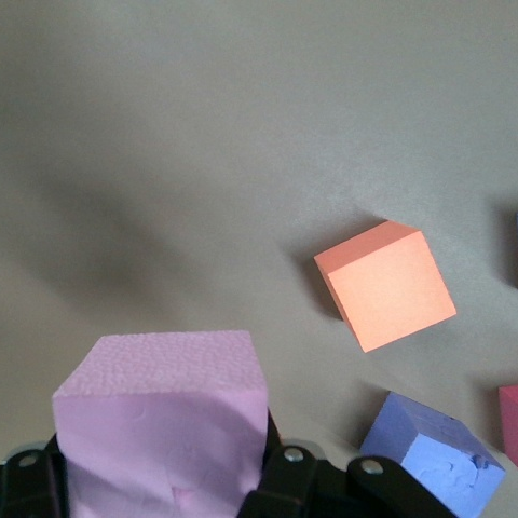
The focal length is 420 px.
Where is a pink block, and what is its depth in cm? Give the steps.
Position in the image: (160, 414)
Endpoints: (56, 424), (266, 424)
Apparent span = 266 − 56 = 210 px
Actual span ≈ 5.6 cm
Distance from the camera = focal length × actual span ÷ apparent span = 420 × 5.6 ÷ 210 = 11.2 cm
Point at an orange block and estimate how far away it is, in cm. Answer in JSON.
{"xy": [383, 280], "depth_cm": 25.9}
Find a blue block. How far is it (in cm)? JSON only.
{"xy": [436, 448], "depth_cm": 27.8}
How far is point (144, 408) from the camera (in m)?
0.108
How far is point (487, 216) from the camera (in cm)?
30.1
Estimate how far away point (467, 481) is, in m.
0.280
